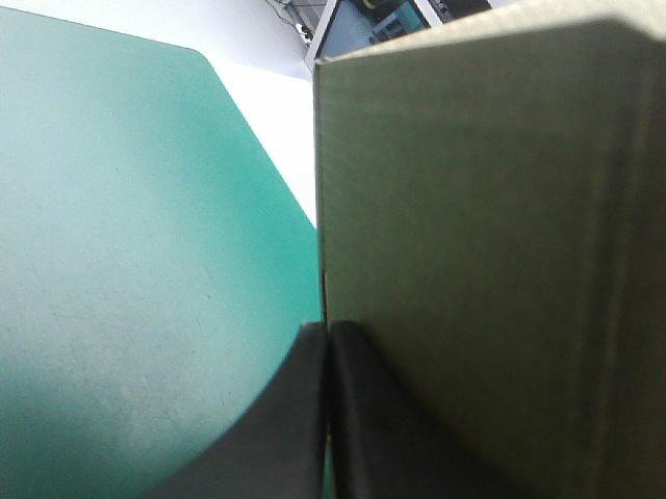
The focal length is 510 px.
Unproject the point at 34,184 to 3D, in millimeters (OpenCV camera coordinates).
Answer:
(-259, -35, 459)

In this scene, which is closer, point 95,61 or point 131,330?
point 131,330

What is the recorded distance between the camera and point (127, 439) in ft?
1.30

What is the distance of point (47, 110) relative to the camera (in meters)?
0.52

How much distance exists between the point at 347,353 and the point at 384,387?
0.01 metres

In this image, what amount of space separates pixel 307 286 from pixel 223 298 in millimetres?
176

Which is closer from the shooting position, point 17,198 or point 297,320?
point 17,198

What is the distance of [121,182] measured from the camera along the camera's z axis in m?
0.55

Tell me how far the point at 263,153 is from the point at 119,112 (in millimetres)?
273

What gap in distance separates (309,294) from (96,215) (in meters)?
0.31

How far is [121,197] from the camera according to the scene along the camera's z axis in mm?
534

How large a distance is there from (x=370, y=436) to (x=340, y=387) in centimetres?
1.9

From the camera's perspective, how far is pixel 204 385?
0.48 meters

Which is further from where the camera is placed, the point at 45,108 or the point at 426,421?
the point at 45,108

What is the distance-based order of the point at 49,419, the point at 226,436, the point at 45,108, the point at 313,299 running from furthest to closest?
the point at 313,299 → the point at 45,108 → the point at 49,419 → the point at 226,436

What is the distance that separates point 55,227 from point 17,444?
18.5cm

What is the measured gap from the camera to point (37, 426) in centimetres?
35.2

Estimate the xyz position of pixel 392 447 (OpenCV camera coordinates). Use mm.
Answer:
(8, 30, 69)

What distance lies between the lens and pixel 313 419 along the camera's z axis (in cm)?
7.8

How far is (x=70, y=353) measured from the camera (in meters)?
0.40

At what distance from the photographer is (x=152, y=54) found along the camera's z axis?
2.432 ft

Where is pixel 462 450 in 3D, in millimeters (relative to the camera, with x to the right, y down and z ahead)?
(18, 30, 69)

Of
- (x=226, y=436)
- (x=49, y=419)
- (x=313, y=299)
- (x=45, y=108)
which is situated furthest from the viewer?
(x=313, y=299)
